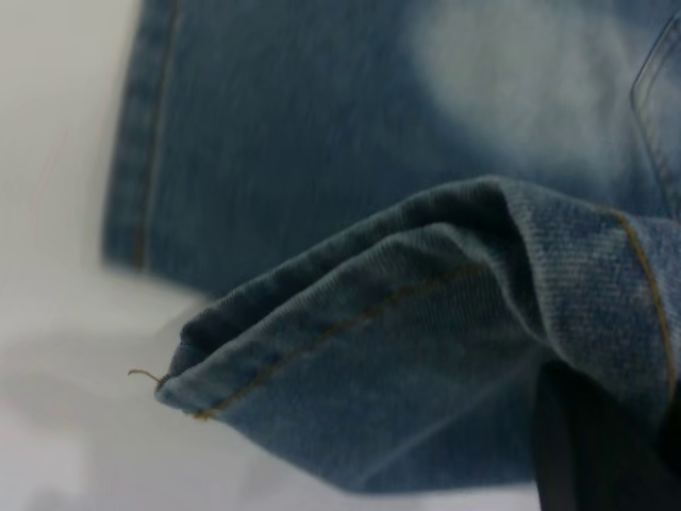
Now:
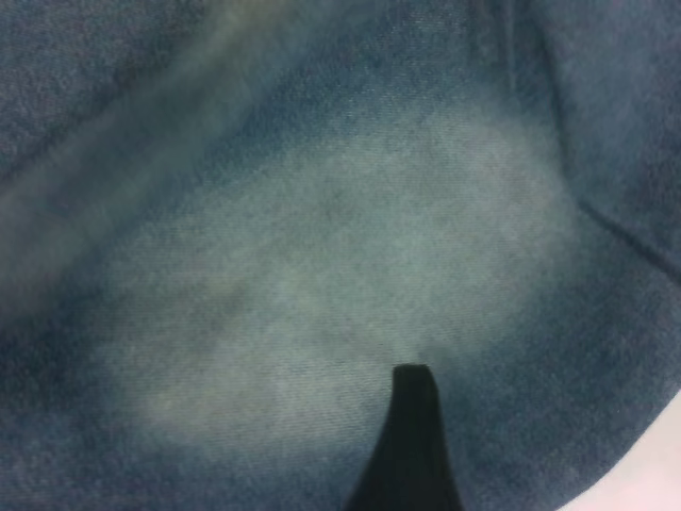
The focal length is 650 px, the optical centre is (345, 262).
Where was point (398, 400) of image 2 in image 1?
on the gripper
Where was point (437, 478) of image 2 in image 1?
on the gripper
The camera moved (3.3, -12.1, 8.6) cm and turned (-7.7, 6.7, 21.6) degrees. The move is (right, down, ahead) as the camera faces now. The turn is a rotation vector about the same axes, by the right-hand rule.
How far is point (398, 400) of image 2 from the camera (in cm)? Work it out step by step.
In image 1: it moves with the camera, so can't triangulate
Estimated depth ~ 11.1 cm
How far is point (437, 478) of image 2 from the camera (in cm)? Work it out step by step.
In image 1: it moves with the camera, so can't triangulate
Estimated depth ~ 8.8 cm
